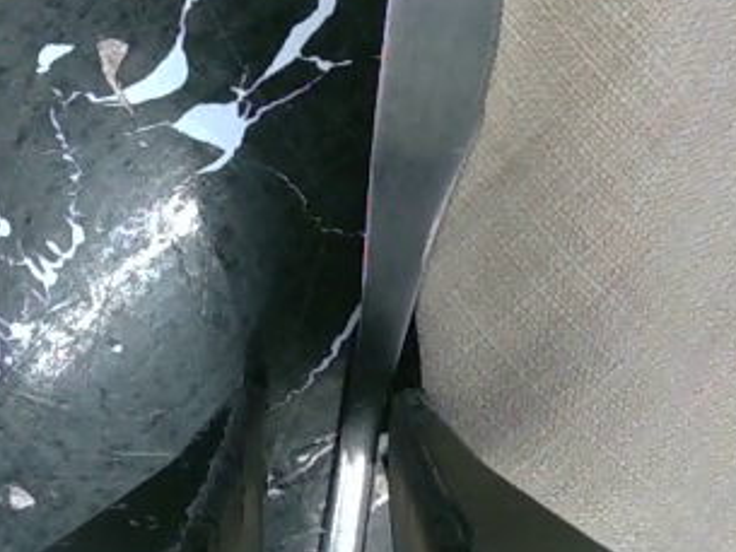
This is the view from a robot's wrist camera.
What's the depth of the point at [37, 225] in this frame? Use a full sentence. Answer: In camera coordinates, the point at [37, 225] has a depth of 14 centimetres.
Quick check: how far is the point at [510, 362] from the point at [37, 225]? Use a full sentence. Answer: The 3D distance between the point at [510, 362] and the point at [37, 225] comes to 7 centimetres.
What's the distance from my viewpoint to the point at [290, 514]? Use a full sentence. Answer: The point at [290, 514] sits 16 centimetres from the camera.
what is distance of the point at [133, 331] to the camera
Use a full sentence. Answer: The camera sees the point at [133, 331] at a depth of 15 centimetres.
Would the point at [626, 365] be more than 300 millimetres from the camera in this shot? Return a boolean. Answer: false
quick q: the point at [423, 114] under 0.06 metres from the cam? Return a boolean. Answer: false
